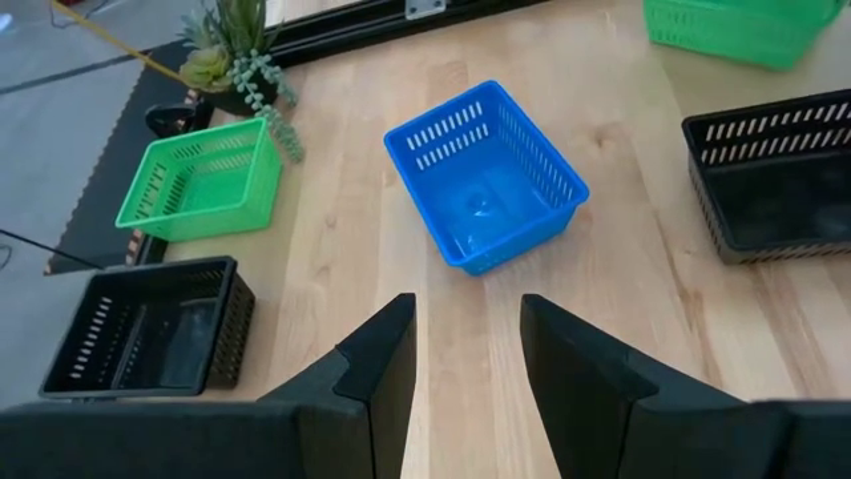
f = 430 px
In reality, the green basket seen at <202, 192> is 155 mm wide.
In camera coordinates, the black basket seen at <157, 331> has a depth of 408 mm.
The z-distance from the camera to the green basket seen at <202, 192> is 488 mm.
From where the picture was taken, the blue basket seen at <497, 190> is about 390 mm away.
